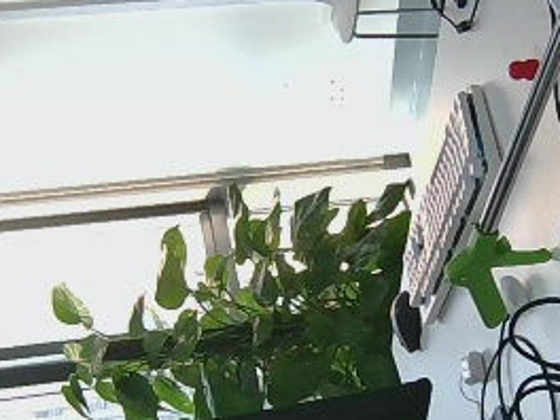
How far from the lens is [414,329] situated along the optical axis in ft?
5.30

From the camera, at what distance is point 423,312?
5.022 ft

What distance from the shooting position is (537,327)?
1059 millimetres

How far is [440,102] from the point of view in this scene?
1.37m

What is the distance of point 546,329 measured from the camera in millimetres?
1038

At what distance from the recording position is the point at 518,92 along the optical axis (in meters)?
1.08
